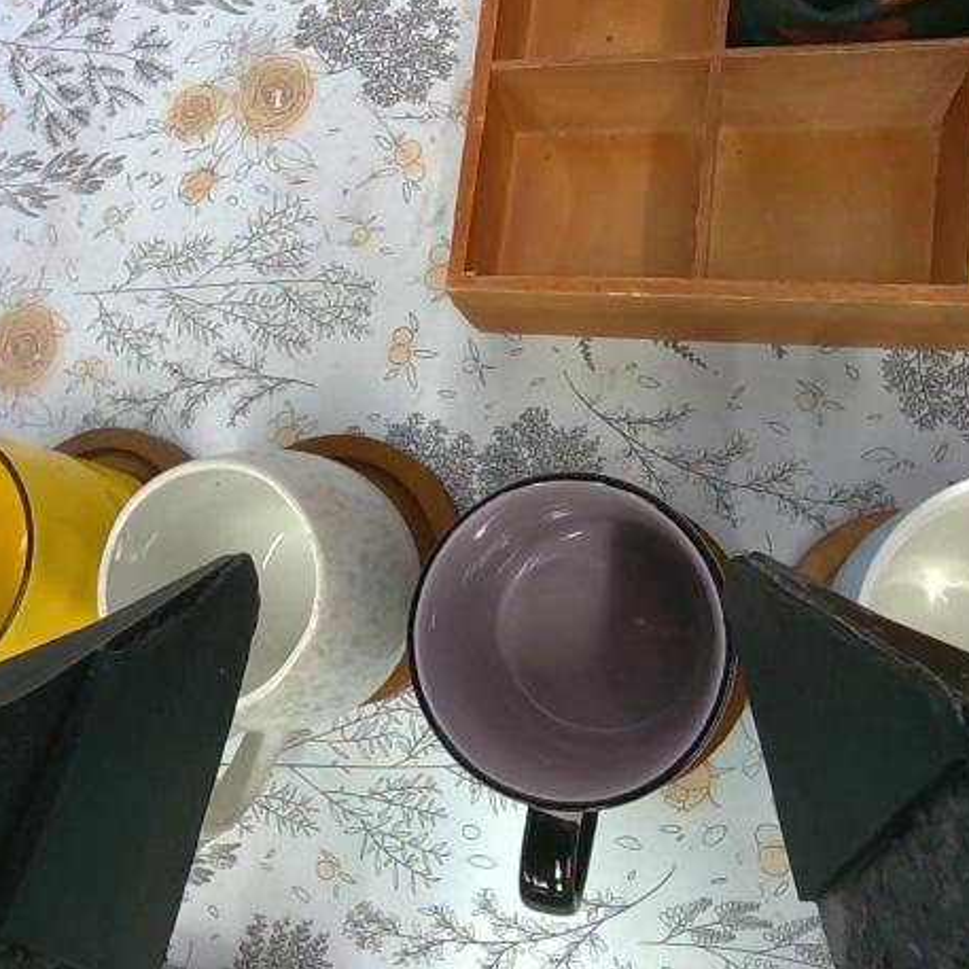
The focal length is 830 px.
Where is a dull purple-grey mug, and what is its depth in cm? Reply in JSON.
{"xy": [569, 654], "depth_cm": 30.2}
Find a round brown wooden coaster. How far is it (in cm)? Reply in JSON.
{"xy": [410, 484], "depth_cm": 32.7}
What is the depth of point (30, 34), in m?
0.428
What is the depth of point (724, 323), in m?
0.296
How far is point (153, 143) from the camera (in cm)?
39.7
